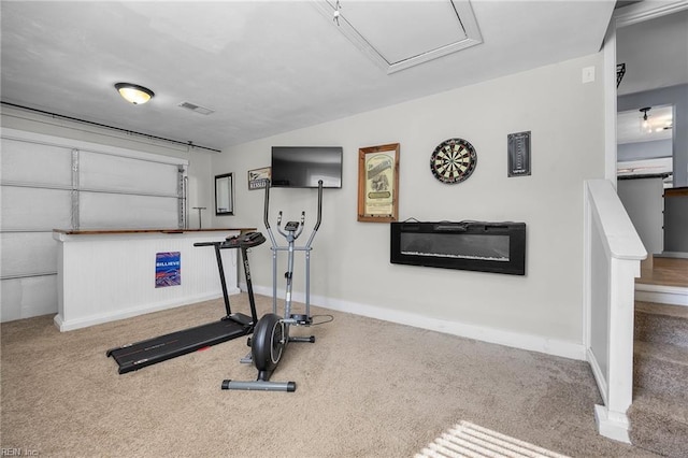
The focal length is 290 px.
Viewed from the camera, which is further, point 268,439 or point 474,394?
point 474,394

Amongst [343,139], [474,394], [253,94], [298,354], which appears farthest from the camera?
[343,139]

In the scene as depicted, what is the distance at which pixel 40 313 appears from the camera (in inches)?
148

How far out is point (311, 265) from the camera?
4.12 metres

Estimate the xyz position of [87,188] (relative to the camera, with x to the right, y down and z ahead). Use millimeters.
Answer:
(-3607, -567, 4129)

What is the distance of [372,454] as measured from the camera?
4.76 ft

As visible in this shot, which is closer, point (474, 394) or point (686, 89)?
point (474, 394)

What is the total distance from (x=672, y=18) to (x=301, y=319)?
14.0 feet

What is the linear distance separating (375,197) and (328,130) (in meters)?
1.19

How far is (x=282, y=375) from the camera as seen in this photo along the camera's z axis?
7.22 feet

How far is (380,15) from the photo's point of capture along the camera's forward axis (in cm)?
194

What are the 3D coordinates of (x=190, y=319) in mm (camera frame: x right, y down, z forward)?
(-1810, 1073, 3467)

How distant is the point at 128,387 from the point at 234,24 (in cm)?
262

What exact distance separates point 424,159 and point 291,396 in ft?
8.40

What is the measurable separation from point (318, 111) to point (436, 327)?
9.32 ft

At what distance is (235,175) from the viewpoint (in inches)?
201

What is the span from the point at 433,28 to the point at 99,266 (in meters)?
4.11

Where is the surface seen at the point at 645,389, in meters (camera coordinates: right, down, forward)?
(1.65, 0.88, 1.60)

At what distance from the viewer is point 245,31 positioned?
2.10 metres

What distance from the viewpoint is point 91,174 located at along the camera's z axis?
13.7ft

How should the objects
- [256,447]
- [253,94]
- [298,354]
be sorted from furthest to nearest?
[253,94] > [298,354] > [256,447]

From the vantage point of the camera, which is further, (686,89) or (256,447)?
(686,89)

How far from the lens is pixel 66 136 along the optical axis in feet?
13.0
